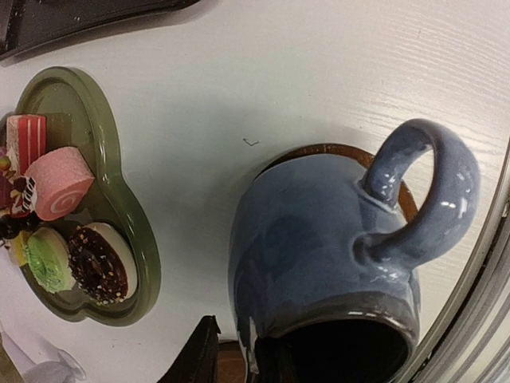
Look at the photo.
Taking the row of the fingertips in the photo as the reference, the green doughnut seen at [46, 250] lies above it.
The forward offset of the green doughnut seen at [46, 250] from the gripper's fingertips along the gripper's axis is 9.6 cm.
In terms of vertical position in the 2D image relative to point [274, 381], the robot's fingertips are further up.
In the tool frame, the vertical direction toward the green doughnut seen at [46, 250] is down.
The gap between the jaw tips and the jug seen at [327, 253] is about 4.3 cm.
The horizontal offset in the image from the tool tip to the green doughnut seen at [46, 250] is 19.1 cm to the left.
